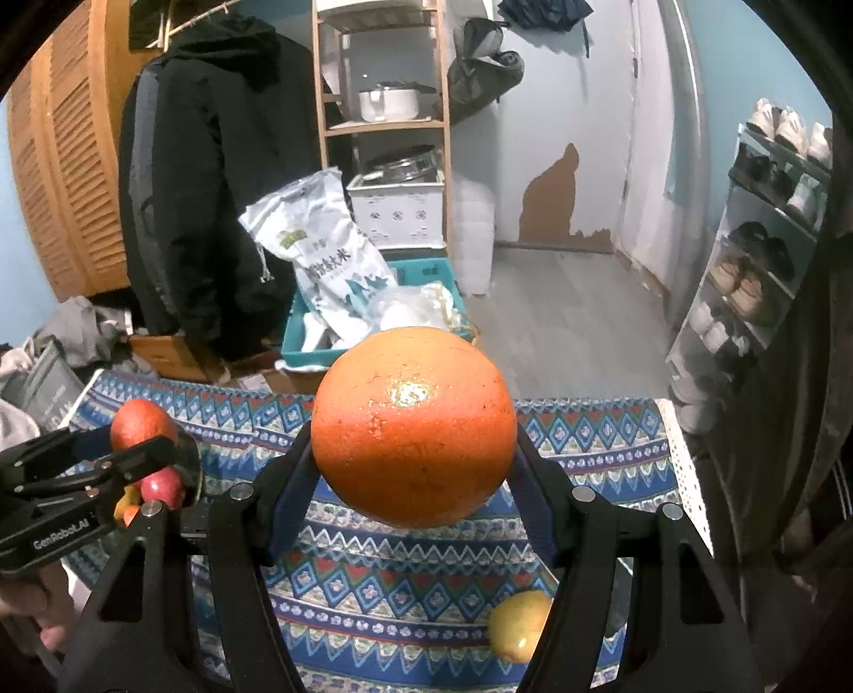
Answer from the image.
Input: The blue patterned cloth at column 377, row 607 is the goal: which vertical direction on screen gets the larger orange at column 413, row 422 there?
[A] up [B] down
Output: [B] down
Input: Looking at the picture, would you say the blue patterned cloth at column 377, row 607 is left or right of the large dark red apple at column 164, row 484?
[A] right [B] left
Output: [A] right
Input: In terms of width, is the larger orange at column 413, row 422 larger than 1.1 inches?
[A] Yes [B] No
Output: [A] Yes
